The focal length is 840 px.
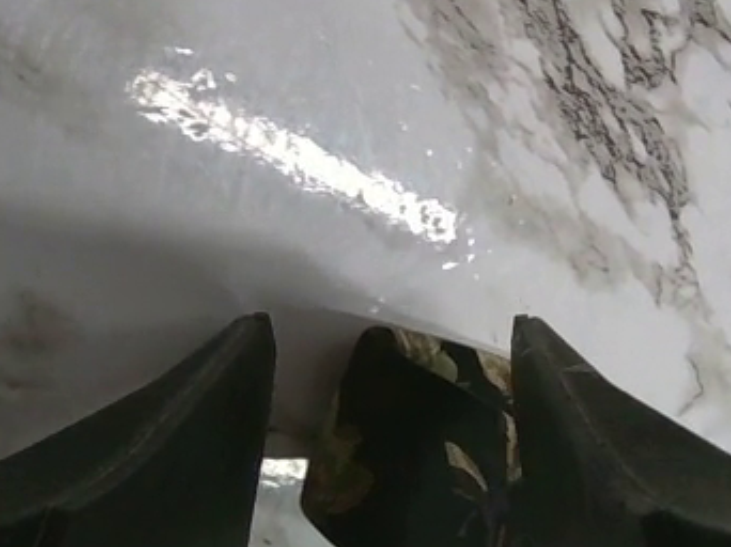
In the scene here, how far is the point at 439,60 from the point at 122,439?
0.345 feet

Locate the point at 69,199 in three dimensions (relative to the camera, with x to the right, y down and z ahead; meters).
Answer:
(-0.047, -0.012, 0.136)

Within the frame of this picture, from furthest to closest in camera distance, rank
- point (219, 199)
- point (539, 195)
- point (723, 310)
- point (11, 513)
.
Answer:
1. point (723, 310)
2. point (539, 195)
3. point (219, 199)
4. point (11, 513)

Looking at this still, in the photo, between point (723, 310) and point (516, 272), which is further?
point (723, 310)

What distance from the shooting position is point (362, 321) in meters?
0.173

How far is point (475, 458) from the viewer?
0.160 m

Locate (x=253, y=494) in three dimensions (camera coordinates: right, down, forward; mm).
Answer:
(-17, 34, 133)

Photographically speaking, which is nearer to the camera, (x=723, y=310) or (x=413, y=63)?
(x=413, y=63)

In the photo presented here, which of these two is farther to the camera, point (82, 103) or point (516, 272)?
point (516, 272)

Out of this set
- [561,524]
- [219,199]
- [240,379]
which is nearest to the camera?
[561,524]

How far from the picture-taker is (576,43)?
188 mm

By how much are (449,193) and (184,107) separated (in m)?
0.061

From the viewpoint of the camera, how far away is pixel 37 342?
0.456ft

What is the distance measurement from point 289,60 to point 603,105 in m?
0.085

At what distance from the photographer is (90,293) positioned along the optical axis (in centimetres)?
14.2

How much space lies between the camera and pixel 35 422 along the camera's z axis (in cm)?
14.2

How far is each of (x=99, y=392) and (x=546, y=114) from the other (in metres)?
0.111

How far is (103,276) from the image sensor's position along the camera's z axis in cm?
14.2

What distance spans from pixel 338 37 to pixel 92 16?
1.76 inches

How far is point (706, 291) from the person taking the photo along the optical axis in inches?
9.43

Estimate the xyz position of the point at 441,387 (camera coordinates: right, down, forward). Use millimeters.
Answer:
(15, 22, 161)

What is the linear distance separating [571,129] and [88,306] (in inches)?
4.50

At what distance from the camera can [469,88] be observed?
6.86 inches
